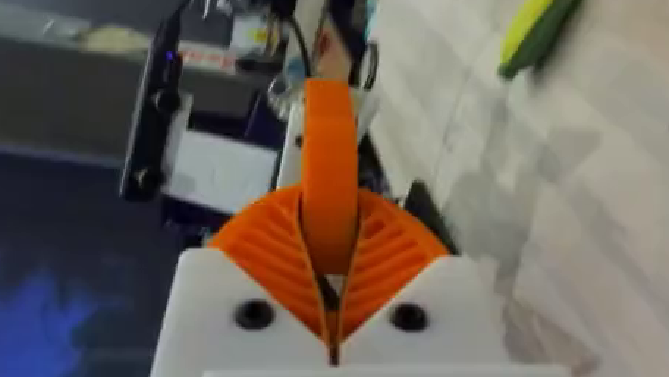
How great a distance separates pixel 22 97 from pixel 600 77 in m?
4.397

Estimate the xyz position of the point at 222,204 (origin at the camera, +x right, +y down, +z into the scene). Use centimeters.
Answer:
(-8.6, 1.2, 40.8)

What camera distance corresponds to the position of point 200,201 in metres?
0.414

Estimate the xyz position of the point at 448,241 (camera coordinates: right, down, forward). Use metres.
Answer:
(0.112, 0.052, 0.536)

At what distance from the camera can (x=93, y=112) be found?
4058mm

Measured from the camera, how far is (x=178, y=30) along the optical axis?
0.418 meters

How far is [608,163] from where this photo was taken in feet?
1.121

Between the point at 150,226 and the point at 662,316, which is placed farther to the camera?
the point at 150,226

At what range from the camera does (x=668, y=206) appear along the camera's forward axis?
0.294m

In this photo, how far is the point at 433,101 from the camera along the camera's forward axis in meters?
0.630

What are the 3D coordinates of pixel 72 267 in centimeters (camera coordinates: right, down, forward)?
(-159.8, 48.3, 324.5)

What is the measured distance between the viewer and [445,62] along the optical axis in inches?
24.14

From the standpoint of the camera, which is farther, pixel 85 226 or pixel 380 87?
pixel 85 226

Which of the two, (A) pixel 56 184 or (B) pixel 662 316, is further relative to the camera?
(A) pixel 56 184

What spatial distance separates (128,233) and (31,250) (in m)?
0.582

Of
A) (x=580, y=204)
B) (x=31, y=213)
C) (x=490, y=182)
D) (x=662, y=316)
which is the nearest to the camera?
(x=662, y=316)

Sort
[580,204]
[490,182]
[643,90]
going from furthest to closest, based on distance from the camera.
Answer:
[490,182] > [580,204] > [643,90]

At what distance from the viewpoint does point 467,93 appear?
0.548 meters

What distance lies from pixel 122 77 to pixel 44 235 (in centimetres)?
131.8

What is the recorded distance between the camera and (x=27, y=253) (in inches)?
126.95

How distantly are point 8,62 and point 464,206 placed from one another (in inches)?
166.26

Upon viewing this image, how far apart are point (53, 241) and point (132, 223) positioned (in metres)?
0.504

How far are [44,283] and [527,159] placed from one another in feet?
10.742
